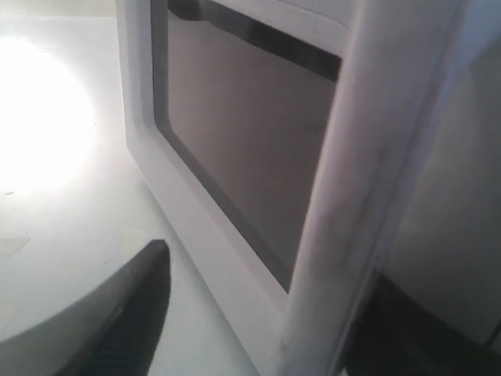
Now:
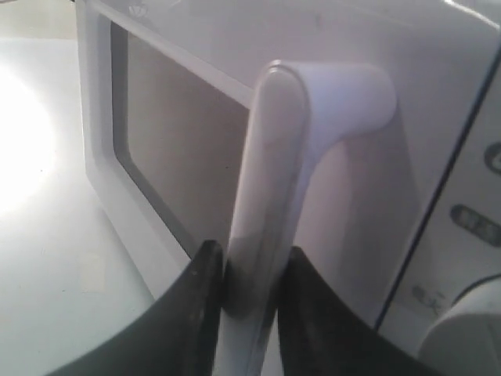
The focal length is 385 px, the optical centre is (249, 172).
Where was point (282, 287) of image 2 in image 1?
on the gripper
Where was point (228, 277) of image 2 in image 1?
on the gripper
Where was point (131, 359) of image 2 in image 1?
on the gripper
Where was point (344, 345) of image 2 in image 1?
on the gripper
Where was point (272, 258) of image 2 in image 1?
moved
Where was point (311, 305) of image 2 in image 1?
on the gripper
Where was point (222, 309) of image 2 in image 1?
on the gripper
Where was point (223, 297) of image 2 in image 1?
on the gripper
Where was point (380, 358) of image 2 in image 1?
on the gripper
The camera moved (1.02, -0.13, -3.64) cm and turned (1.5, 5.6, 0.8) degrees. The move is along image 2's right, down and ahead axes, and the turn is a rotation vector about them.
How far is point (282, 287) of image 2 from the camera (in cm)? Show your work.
Same point in image 1: it moves with the camera, so can't triangulate
Depth ≈ 9.0 cm
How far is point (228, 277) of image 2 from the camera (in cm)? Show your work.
Same point in image 1: it moves with the camera, so can't triangulate
Depth ≈ 9.3 cm
